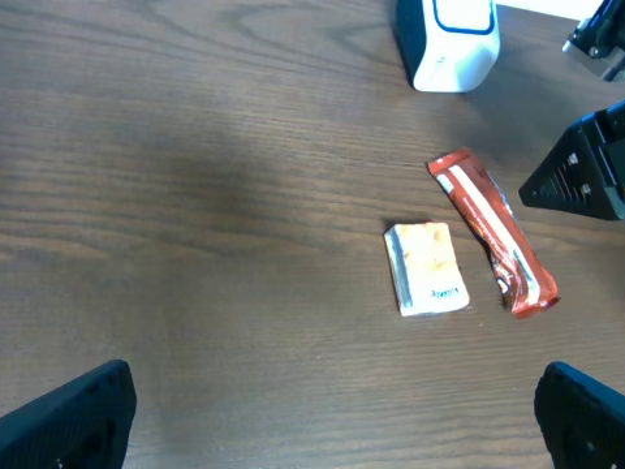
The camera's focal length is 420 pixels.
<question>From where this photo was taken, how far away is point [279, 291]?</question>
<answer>0.332 m.</answer>
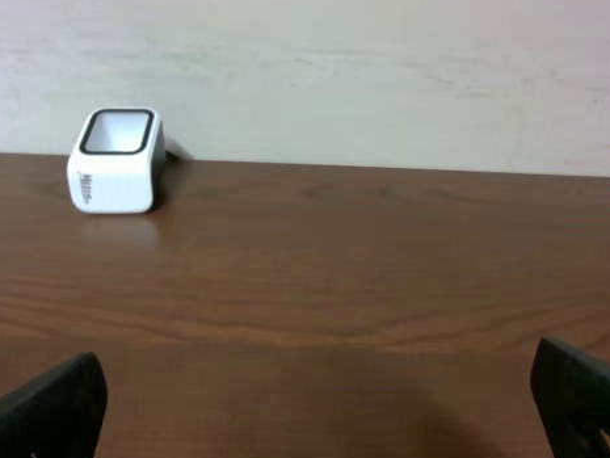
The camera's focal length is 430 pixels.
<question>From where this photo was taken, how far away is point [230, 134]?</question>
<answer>0.597 m.</answer>
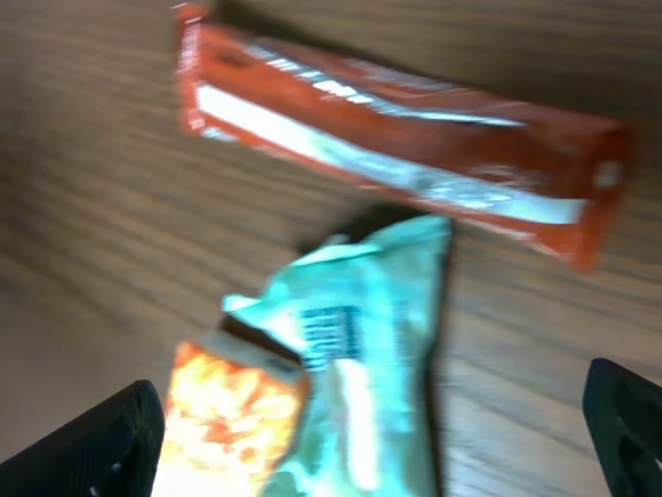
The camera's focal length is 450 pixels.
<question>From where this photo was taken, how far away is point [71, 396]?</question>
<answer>0.235 m.</answer>
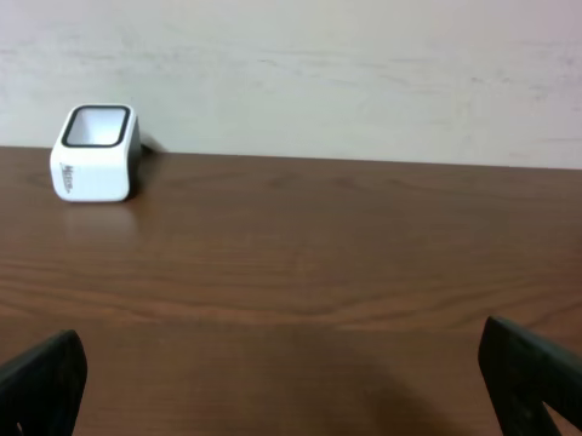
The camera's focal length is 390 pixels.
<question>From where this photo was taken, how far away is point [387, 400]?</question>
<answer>0.268 m.</answer>
